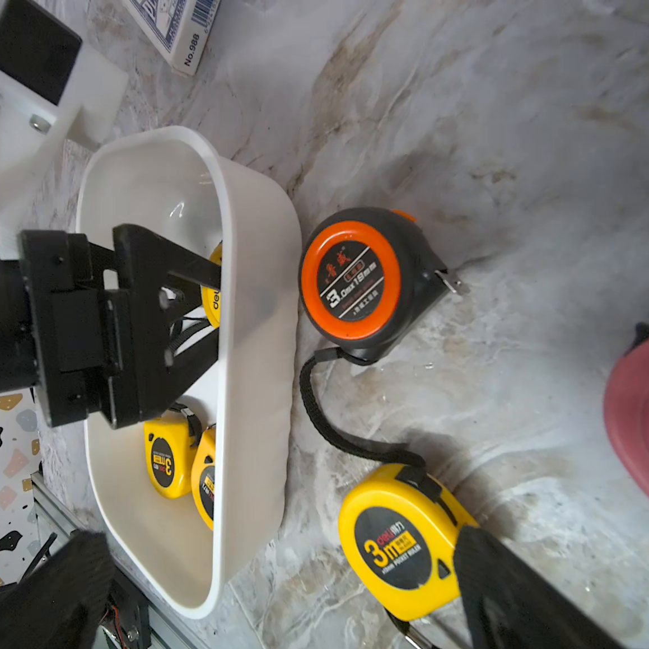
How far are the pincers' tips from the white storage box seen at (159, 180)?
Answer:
232 mm.
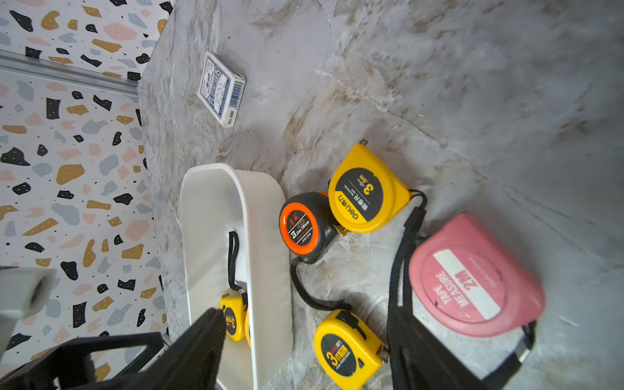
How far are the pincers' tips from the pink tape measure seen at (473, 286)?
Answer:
100 mm.
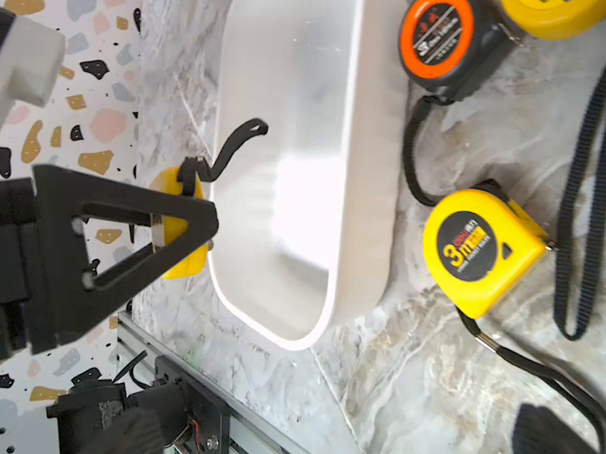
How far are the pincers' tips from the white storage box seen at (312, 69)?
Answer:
305 mm.
